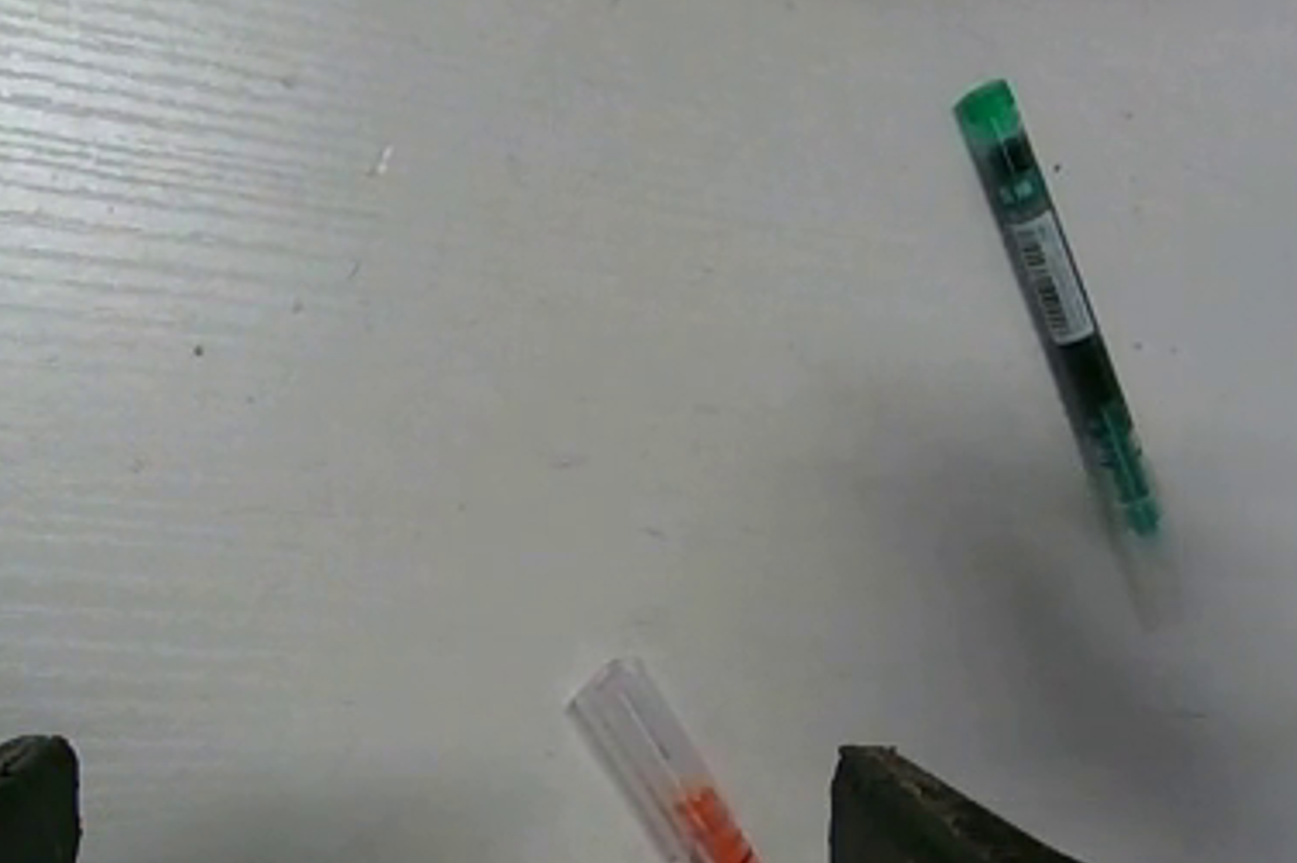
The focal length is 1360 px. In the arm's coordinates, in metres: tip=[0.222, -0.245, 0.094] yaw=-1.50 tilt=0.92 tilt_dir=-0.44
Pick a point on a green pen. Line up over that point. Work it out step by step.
Green pen: pixel (991, 125)
Spot straight below the gripper: (197, 676)
Offset right in the picture: about 0.170 m
Offset up in the picture: about 0.104 m
Picture right, in the arm's axes = (cos(yaw), sin(yaw)) = (cos(-1.50), sin(-1.50)) = (0.071, -0.997)
Picture up, in the arm's axes = (-sin(yaw), cos(yaw)) = (0.997, 0.071)
Move = offset right * picture right + offset up * picture up = 0.170 * (0.071, -0.997) + 0.104 * (0.997, 0.071) = (0.116, -0.162) m
Goal = tip + move = (0.222, -0.245) + (0.116, -0.162) = (0.338, -0.407) m
Distance to move = sqrt(0.116^2 + (-0.162)^2) = 0.199 m
Already lined up (within 0.02 m)? 0.199 >= 0.02, so no
